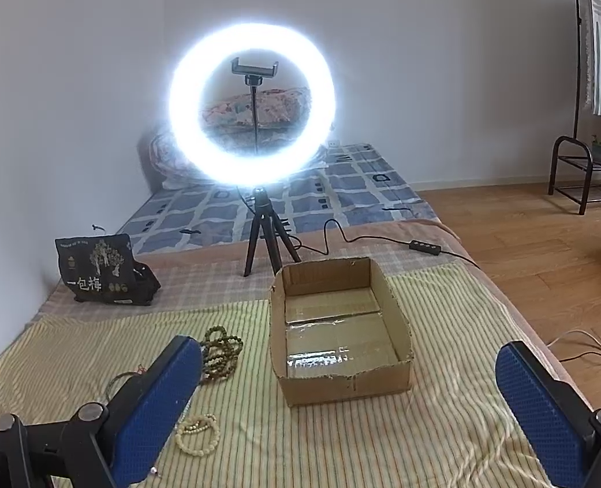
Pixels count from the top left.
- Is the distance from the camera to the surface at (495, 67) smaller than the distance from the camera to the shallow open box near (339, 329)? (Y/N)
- N
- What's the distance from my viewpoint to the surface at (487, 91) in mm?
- 1697 mm, roughly.
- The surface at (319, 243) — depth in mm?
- It's roughly 821 mm from the lens.
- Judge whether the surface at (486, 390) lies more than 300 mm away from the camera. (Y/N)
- Y
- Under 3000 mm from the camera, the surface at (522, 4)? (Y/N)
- Y
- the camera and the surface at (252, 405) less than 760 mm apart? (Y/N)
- Y
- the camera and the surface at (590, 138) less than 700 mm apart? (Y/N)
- N
